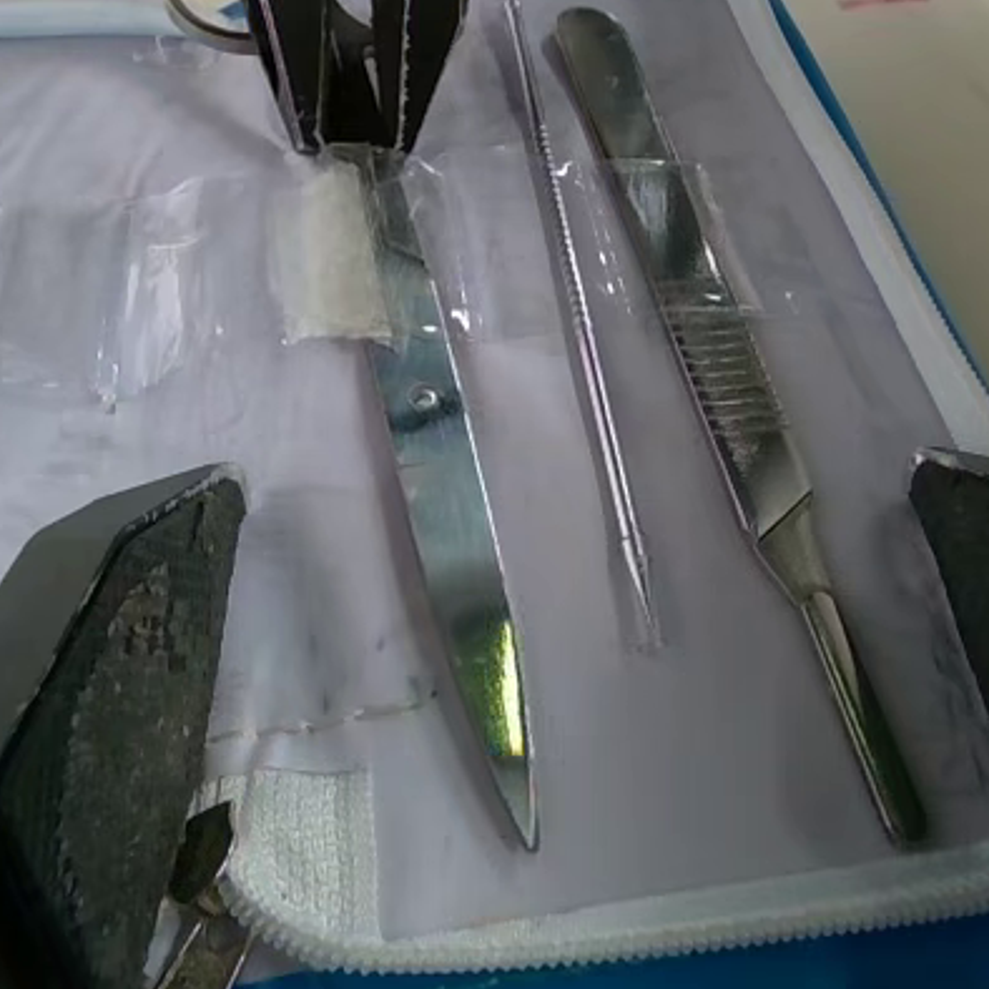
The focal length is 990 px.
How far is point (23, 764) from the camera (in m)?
0.057
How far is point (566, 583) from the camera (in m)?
0.099
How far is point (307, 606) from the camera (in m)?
0.098
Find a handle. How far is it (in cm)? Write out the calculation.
Pixel: (872, 739)
Endpoints: (812, 590), (913, 842)
Size in pixels = sqrt((913 - 812)^2 + (842 - 590)^2) = 271 px
True size: about 2.3 cm
Depth = focal length * true size / size in pixels = 990 * 2.3 / 271 = 8.4 cm
